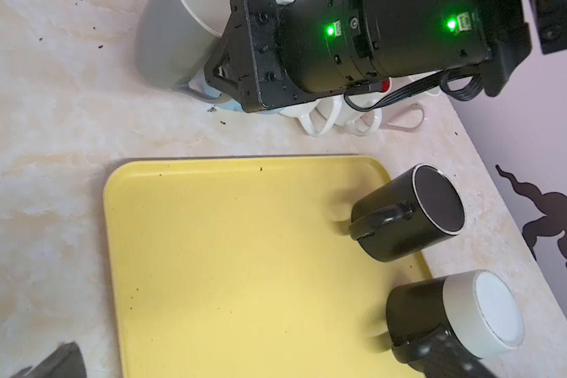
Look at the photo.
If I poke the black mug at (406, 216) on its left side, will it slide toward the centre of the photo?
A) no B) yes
A
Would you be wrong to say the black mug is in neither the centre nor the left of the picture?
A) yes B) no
B
